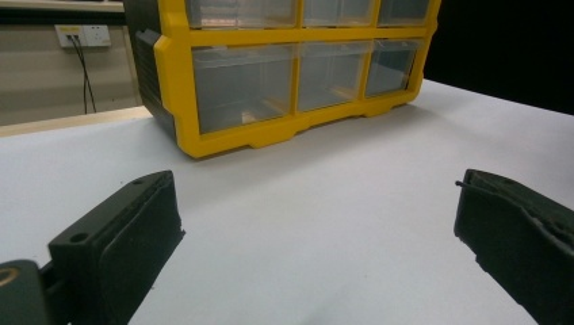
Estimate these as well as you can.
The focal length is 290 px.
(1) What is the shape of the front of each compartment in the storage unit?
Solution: Roughly rectangular
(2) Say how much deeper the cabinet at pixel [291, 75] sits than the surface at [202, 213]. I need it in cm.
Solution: 9.7 cm
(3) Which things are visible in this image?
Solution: The image shows a storage unit with transparent drawers, a pale tabletop, two dark gripper fingers, and a wall socket with cables.
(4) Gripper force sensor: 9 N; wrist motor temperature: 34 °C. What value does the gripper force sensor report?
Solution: The gripper force sensor reports 9 N.
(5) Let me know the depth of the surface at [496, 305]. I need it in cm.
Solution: 17.6 cm
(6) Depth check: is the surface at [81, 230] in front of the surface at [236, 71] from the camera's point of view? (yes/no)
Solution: Yes
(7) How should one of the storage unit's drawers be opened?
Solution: Pull it outward gently and steadily.
